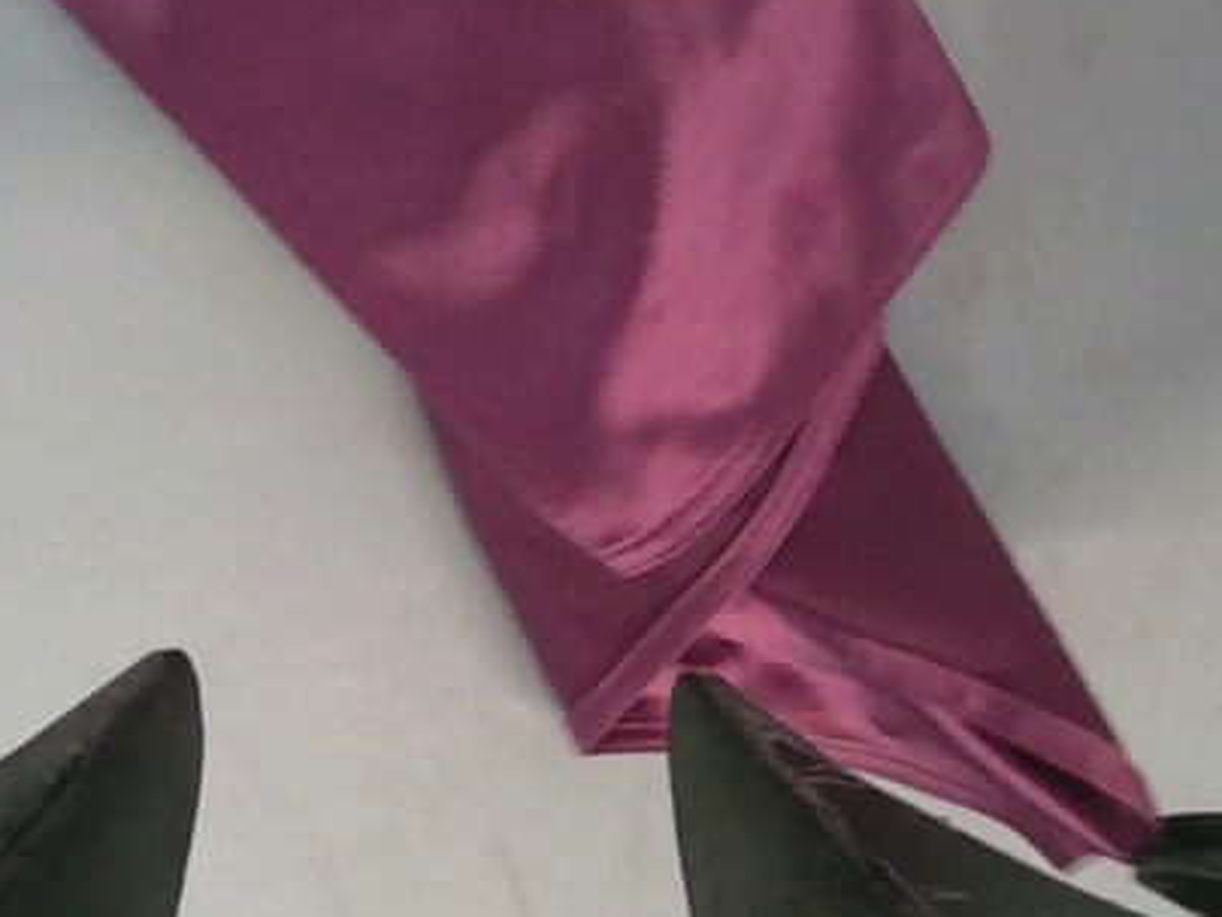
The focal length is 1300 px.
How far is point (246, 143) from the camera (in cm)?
23.5
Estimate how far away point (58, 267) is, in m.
0.231
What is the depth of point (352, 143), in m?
0.241
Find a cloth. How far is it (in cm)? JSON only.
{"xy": [530, 43], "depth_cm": 24.6}
